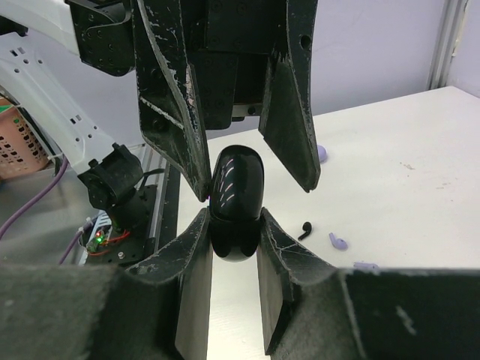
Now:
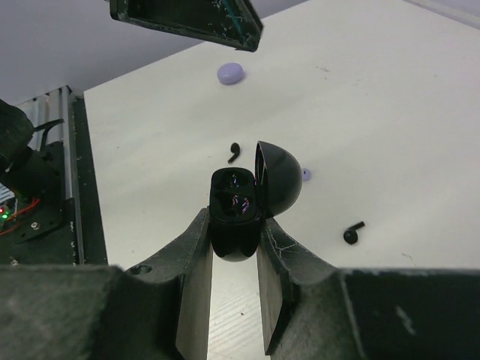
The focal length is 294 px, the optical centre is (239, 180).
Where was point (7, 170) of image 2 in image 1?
[113, 205]
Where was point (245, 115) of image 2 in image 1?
[321, 196]
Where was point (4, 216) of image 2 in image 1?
[99, 239]
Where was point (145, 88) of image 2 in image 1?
hidden
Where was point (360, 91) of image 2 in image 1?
[444, 196]
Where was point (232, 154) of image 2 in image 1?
[304, 231]
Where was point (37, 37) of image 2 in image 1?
hidden
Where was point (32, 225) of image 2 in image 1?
[119, 254]
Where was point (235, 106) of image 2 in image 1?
hidden
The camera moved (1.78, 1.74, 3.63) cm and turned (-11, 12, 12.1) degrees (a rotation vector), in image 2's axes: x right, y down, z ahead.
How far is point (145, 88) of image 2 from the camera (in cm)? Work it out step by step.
Same point in image 1: hidden, so can't triangulate
Depth by eye ≈ 59.0 cm
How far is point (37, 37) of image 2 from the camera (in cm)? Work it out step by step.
Same point in image 1: hidden, so can't triangulate
Depth by eye ≈ 58.2 cm
